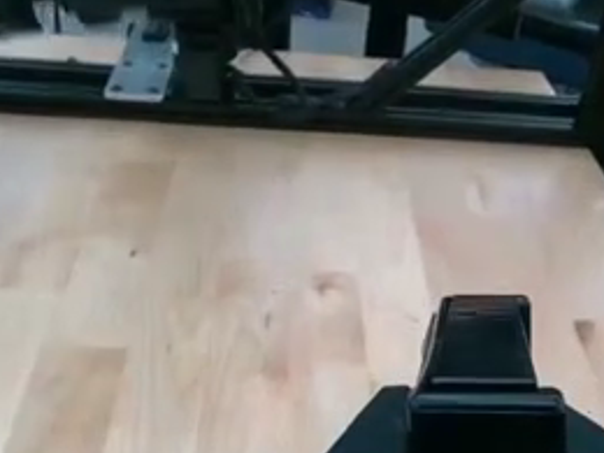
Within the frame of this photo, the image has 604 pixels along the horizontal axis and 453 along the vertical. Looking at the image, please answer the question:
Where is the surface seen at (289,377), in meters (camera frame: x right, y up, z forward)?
(-0.006, -0.087, 0.432)

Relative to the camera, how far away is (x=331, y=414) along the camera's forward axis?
40.9cm

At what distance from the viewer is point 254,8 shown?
66.5cm

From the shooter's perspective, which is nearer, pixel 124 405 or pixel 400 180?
pixel 124 405

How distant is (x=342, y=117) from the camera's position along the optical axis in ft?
2.224

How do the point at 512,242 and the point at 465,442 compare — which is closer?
the point at 465,442

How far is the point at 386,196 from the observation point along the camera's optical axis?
23.51 inches

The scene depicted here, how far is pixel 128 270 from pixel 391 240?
0.183 meters

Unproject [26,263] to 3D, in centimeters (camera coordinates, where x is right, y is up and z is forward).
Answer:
(-17.6, -2.5, 51.0)

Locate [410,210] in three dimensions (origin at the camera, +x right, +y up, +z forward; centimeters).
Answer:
(8.5, 1.2, 58.3)

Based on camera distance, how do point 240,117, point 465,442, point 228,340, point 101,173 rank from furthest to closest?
point 240,117 > point 101,173 > point 228,340 > point 465,442

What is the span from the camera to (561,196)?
61.5 centimetres

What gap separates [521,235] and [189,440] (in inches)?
11.87

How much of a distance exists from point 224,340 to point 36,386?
0.345 ft

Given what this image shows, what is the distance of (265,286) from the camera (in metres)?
0.499

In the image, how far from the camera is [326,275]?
1.677 feet

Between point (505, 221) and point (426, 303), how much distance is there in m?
0.127

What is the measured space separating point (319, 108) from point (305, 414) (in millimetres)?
337

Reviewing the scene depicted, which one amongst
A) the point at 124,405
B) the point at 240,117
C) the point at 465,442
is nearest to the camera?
the point at 465,442

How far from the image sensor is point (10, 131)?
0.650m

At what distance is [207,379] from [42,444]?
90 mm

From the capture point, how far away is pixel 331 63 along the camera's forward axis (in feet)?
2.578

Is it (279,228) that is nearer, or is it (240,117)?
(279,228)
